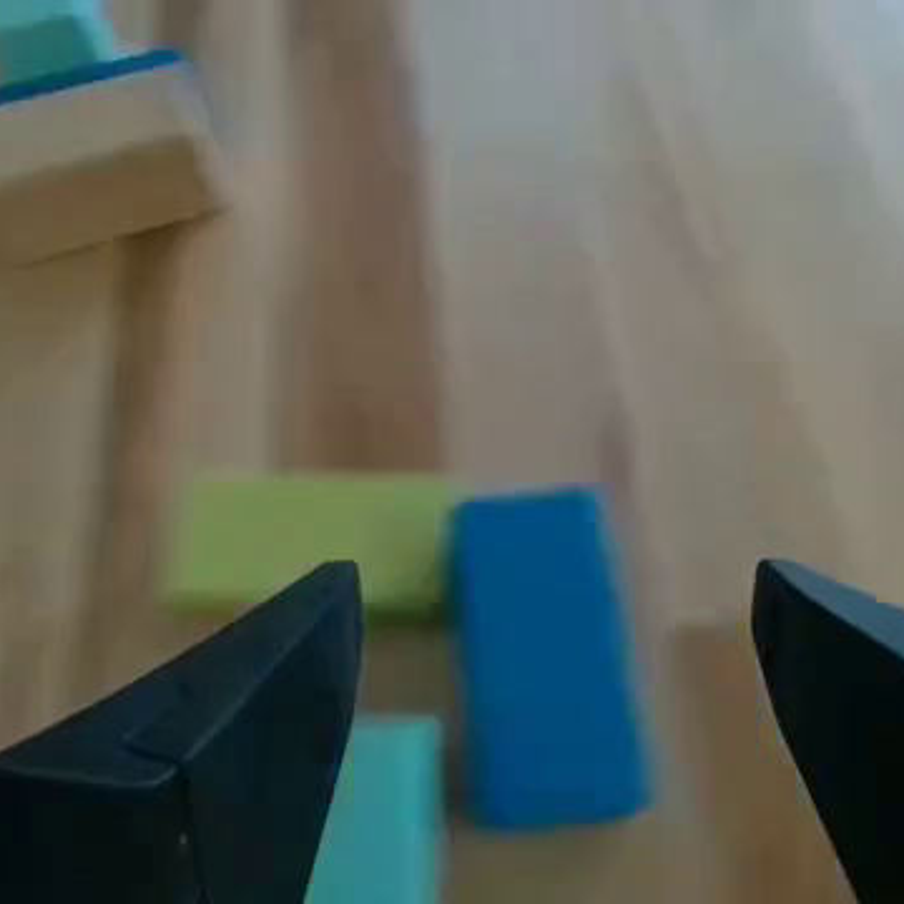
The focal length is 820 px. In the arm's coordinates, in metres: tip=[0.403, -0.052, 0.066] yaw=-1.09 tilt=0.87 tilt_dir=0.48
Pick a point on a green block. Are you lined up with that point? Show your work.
Green block: pixel (269, 526)
Where the gripper would land if lowered straight down: (552, 674)
Gap right in the picture ≈ -0.058 m
Gap up in the picture ≈ 0.036 m
Picture right, in the arm's axes = (cos(yaw), sin(yaw)) = (cos(-1.09), sin(-1.09)) = (0.462, -0.887)
Picture up, in the arm's axes = (-sin(yaw), cos(yaw)) = (0.887, 0.462)
Move = gap right × picture right + gap up × picture up = -0.058 × (0.462, -0.887) + 0.036 × (0.887, 0.462) = (0.005, 0.068) m
New position = tip + move = (0.403, -0.052) + (0.005, 0.068) = (0.408, 0.016) m
Length of the move = √(0.005² + 0.068²) = 0.068 m
Lined up (within 0.02 m)? 0.068 ≥ 0.02, so no
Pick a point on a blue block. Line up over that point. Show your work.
Blue block: pixel (556, 757)
Where the gripper would land if lowered straight down: (552, 674)
Gap right in the picture ≈ 0.001 m
Gap up in the picture ≈ -0.014 m
Picture right, in the arm's axes = (cos(yaw), sin(yaw)) = (cos(-1.09), sin(-1.09)) = (0.462, -0.887)
Picture up, in the arm's axes = (-sin(yaw), cos(yaw)) = (0.887, 0.462)
Move = gap right × picture right + gap up × picture up = 0.001 × (0.462, -0.887) + (-0.014) × (0.887, 0.462) = (-0.012, -0.007) m
New position = tip + move = (0.403, -0.052) + (-0.012, -0.007) = (0.391, -0.059) m
Length of the move = √((-0.012)² + (-0.007)²) = 0.014 m
Already lined up (within 0.02 m)? 0.014 < 0.02, so yes
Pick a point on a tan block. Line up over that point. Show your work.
Tan block: pixel (81, 161)
Where the gripper would land if lowered straight down: (552, 674)
Gap right in the picture ≈ -0.115 m
Gap up in the picture ≈ 0.130 m
Picture right, in the arm's axes = (cos(yaw), sin(yaw)) = (cos(-1.09), sin(-1.09)) = (0.462, -0.887)
Picture up, in the arm's axes = (-sin(yaw), cos(yaw)) = (0.887, 0.462)
Move = gap right × picture right + gap up × picture up = -0.115 × (0.462, -0.887) + 0.130 × (0.887, 0.462) = (0.062, 0.162) m
New position = tip + move = (0.403, -0.052) + (0.062, 0.162) = (0.465, 0.110) m
Length of the move = √(0.062² + 0.162²) = 0.173 m
Already lined up (within 0.02 m)? 0.173 ≥ 0.02, so no
